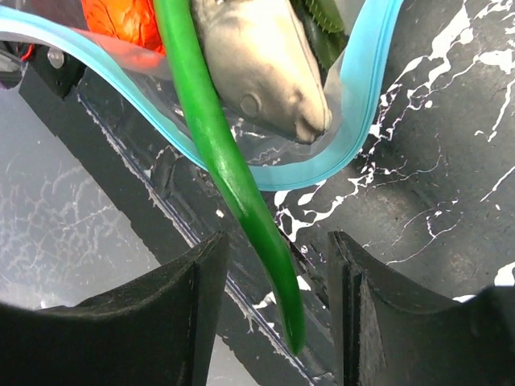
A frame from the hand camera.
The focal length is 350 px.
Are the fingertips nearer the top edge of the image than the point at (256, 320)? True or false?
true
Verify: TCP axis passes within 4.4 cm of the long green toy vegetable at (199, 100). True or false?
false
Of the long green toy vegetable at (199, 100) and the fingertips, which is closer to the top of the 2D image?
the long green toy vegetable at (199, 100)
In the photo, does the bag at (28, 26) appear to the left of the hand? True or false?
true
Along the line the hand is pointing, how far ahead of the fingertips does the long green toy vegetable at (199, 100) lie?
2.5 cm
